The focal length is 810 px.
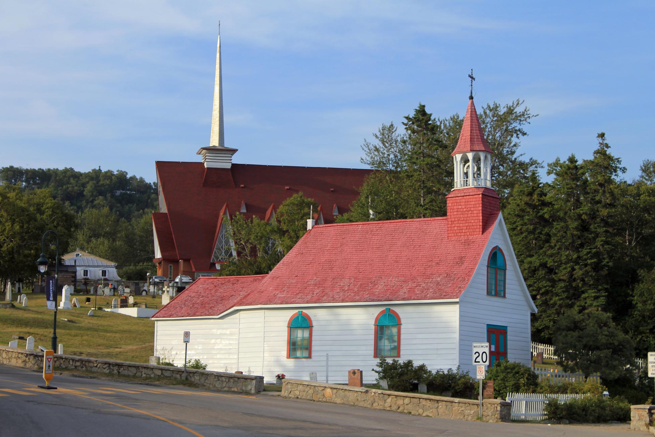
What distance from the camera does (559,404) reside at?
26.6 m

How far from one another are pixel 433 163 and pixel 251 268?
46.7 feet

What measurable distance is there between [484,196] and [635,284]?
48.0 ft

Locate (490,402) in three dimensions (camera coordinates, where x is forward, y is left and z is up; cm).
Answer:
(2397, -485, -545)

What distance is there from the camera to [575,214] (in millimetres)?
44981

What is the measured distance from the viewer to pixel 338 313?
3381 centimetres

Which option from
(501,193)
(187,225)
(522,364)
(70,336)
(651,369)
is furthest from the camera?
(187,225)

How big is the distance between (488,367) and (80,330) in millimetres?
24996

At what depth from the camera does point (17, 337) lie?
39.3 metres

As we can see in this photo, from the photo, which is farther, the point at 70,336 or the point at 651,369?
the point at 70,336

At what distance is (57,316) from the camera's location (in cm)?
4994

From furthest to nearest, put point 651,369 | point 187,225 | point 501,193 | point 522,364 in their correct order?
1. point 187,225
2. point 501,193
3. point 522,364
4. point 651,369

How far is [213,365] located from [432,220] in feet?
38.9

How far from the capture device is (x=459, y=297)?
31.5 metres

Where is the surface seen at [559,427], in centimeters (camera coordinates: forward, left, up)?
(2435, -702, -629)

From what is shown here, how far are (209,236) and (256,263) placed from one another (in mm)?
22230

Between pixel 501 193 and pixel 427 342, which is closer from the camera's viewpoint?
pixel 427 342

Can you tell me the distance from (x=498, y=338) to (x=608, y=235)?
570 inches

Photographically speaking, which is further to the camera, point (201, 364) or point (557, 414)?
point (201, 364)

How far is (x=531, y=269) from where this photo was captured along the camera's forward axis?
46.2 meters

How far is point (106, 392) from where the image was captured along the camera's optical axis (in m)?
25.4

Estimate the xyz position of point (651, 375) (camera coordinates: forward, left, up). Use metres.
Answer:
(24.43, -9.81, -4.75)

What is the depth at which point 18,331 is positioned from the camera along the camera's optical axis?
43.0 meters
